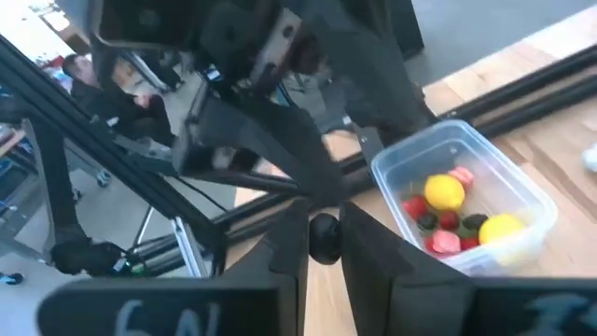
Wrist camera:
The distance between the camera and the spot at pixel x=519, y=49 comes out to 51.3 centimeters.
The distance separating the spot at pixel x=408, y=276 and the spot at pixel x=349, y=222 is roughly 3.0 centimeters.
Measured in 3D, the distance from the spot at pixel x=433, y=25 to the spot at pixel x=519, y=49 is 222.5 centimeters.
